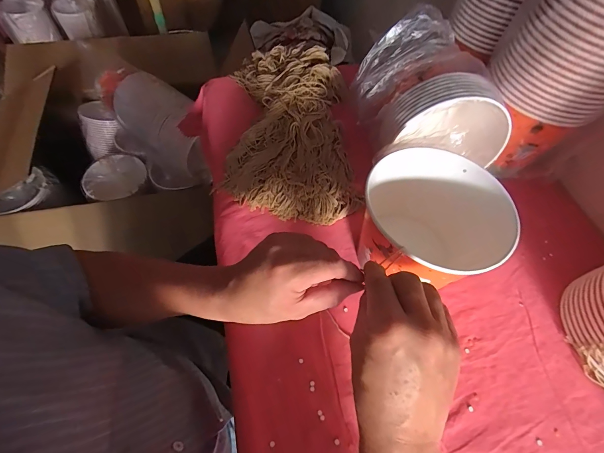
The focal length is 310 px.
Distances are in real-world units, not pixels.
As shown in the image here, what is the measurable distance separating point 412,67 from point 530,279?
0.36 metres

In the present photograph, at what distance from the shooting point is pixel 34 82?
37.85 inches

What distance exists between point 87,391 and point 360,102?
0.52 m

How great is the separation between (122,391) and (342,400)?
0.23m

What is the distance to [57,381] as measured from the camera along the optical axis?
9.73 inches

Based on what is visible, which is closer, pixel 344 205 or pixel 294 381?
pixel 294 381

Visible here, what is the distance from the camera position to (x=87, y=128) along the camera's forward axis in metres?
0.98

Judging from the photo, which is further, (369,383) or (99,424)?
(99,424)

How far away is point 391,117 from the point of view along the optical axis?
460mm

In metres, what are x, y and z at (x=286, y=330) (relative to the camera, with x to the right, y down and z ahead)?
(-0.020, 0.128, 0.380)

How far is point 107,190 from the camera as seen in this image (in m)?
0.86

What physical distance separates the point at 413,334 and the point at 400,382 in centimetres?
3.5

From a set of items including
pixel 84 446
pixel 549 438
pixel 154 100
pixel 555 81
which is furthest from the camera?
pixel 154 100

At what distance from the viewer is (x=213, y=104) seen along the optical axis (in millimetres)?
637

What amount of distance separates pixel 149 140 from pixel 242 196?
0.56m

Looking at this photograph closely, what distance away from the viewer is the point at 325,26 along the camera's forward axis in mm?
1116

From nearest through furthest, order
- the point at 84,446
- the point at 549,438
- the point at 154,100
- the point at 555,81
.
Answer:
the point at 84,446, the point at 549,438, the point at 555,81, the point at 154,100

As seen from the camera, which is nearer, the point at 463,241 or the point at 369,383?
the point at 369,383

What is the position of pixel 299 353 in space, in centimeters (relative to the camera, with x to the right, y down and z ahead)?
(-0.3, 15.2, 37.3)

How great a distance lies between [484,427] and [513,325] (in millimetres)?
135

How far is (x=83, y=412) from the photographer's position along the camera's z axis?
254 mm

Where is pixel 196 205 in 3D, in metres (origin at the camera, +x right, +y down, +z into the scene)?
(-0.277, -0.055, 0.812)

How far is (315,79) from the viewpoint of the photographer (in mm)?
552
